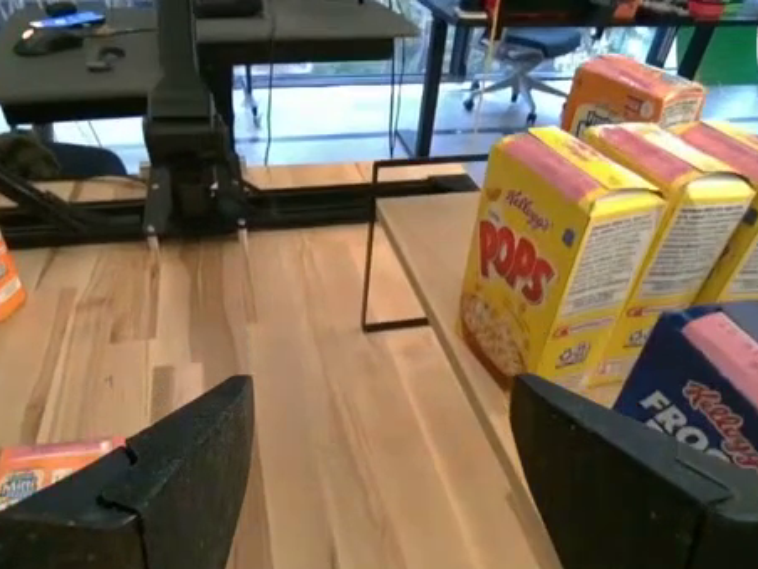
The planar move that aligns the end effector with the yellow box at pixel x=708, y=193 is fifteen centimetres right and two centimetres up.
Depth-wise, along the approach, the yellow box at pixel x=708, y=193 lies in front of the fingers by thirteen centimetres.
The fingertips would come level with the blue cereal box at pixel x=742, y=385 after a forward move of three centimetres.
To reach the blue cereal box at pixel x=742, y=385, the hand has to go right.
